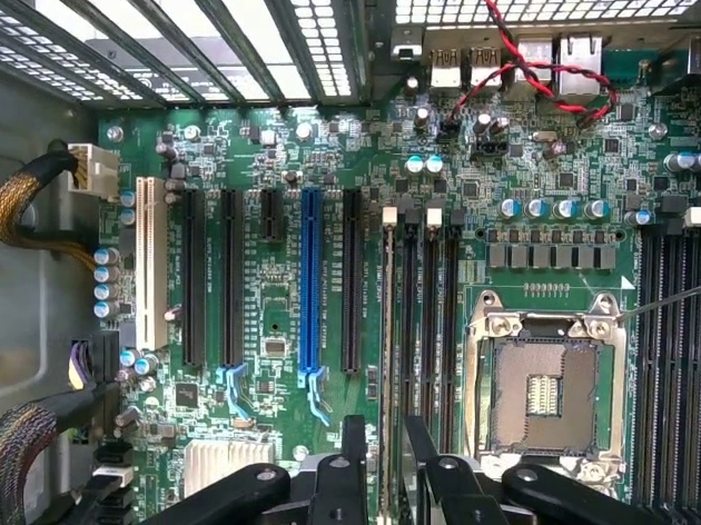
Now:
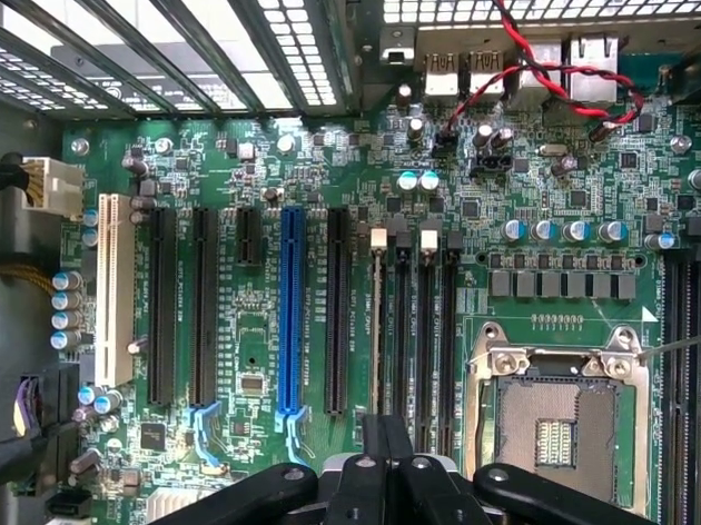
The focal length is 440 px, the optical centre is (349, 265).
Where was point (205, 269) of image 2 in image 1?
[233, 245]
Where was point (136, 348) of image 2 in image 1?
[172, 316]
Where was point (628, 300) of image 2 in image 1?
[608, 270]
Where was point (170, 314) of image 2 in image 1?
[201, 285]
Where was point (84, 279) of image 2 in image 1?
[121, 255]
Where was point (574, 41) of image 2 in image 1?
[563, 40]
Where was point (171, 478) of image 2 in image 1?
[204, 431]
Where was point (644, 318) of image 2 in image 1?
[623, 286]
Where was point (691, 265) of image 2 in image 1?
[664, 238]
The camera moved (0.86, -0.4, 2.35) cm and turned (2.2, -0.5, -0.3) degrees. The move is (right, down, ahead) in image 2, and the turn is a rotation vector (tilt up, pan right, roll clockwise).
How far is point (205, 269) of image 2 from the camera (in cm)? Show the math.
Same point in image 1: (233, 245)
Lens distortion: small
Corrected for the turn = (233, 245) rotated by (-2.2, 0.5, 0.3) degrees = (237, 261)
Shift in x = 237 - 205 = 32 px
Pixels from centre = 237 - 349 = -112 px
Depth = (focal length * move right - pixels from centre * move ahead) / shift = (440 * 0.86 - (-112) * 2.35) / 32 = (378.4 - (-263.2)) / 32 = 641.6 / 32 = 20.1 cm
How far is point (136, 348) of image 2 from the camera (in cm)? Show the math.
Same point in image 1: (172, 316)
Lens distortion: small
Corrected for the turn = (172, 316) rotated by (-2.2, 0.5, 0.3) degrees = (175, 332)
Shift in x = 175 - 136 = 39 px
Pixels from centre = 175 - 349 = -174 px
Depth = (focal length * move right - pixels from centre * move ahead) / shift = (440 * 0.86 - (-174) * 2.35) / 39 = (378.4 - (-408.9)) / 39 = 787.3 / 39 = 20.2 cm
